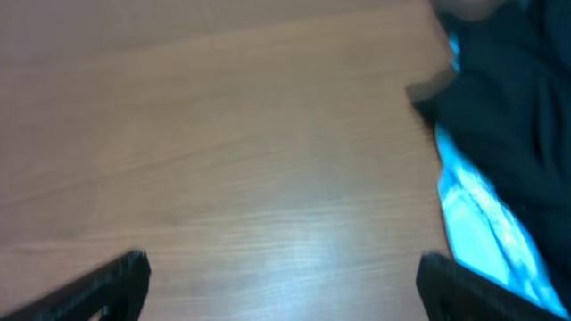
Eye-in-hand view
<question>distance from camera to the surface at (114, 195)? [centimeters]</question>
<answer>About 41.2 centimeters.</answer>
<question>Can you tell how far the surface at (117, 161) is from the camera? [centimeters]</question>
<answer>It's about 44.4 centimeters away.</answer>
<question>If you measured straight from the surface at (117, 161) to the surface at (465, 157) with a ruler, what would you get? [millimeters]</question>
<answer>My estimate is 491 millimeters.</answer>
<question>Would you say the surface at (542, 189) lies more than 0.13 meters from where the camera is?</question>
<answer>Yep.</answer>
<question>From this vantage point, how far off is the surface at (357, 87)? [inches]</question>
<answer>About 18.4 inches from the camera.</answer>
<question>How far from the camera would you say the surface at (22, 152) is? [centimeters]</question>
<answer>It's roughly 47.9 centimeters from the lens.</answer>
